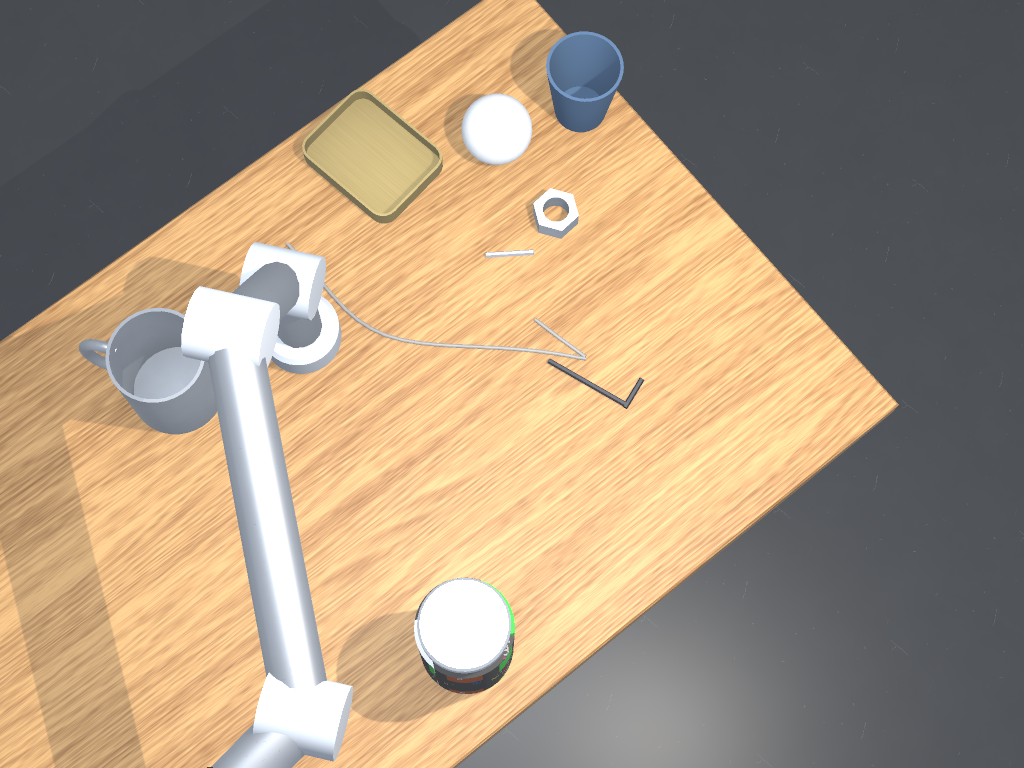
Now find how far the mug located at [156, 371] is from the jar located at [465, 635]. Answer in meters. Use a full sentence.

Measured point to point, the jar located at [465, 635] and the mug located at [156, 371] are 0.41 m apart.

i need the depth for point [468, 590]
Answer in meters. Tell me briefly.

Looking through the camera, point [468, 590] is about 1.33 m away.

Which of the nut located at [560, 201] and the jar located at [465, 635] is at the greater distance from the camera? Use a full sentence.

Comparing the jar located at [465, 635] and the nut located at [560, 201], the more distant object is the nut.

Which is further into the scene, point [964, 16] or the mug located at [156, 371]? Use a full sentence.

Checking point [964, 16] against the mug located at [156, 371], the farther from the camera turns out to be point [964, 16].

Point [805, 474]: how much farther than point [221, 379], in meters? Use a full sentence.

Behind point [221, 379], at a greater camera distance, sits point [805, 474], by 0.29 m.

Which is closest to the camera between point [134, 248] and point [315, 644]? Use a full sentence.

In the depth comparison of point [134, 248] and point [315, 644], the closer one is point [315, 644].

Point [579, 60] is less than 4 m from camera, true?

yes

